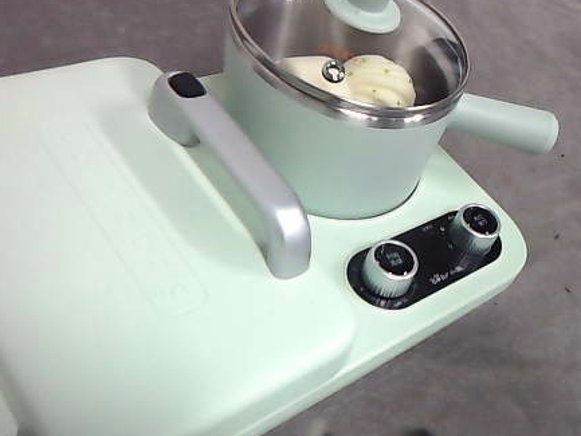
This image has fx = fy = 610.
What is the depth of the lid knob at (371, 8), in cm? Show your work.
Real size ≈ 4.2 cm
Edge pixels: (328, 8), (397, 8)
Size in the image = 397 - 328 = 69 px
Depth = focal length * real size / size in the image = 610 * 4.2 / 69 = 37.1 cm
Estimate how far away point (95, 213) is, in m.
0.320
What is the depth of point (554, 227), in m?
0.568
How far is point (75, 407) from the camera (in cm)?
26.4
